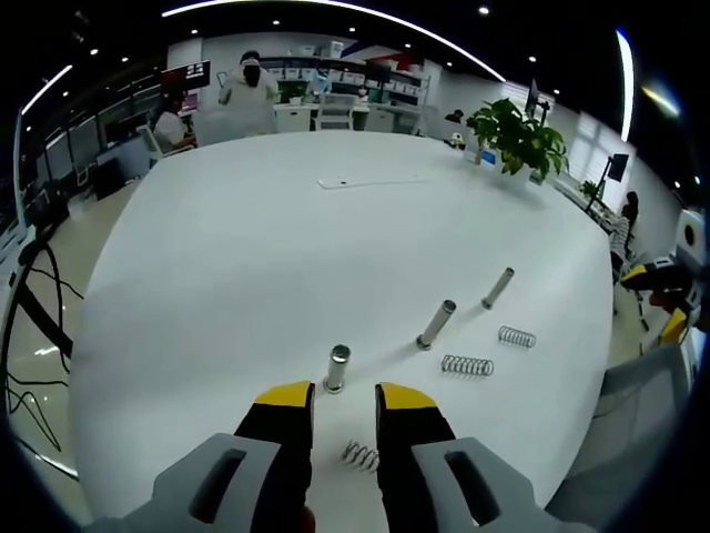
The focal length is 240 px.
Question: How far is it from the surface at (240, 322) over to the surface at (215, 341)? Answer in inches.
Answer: about 1.2 inches

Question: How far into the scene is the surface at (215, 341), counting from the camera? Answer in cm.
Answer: about 18.4 centimetres

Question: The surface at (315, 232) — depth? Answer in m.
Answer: about 0.314 metres

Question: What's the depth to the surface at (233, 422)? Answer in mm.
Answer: about 138 millimetres

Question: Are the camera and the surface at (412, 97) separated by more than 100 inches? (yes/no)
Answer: yes

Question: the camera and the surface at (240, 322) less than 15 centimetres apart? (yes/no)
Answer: no

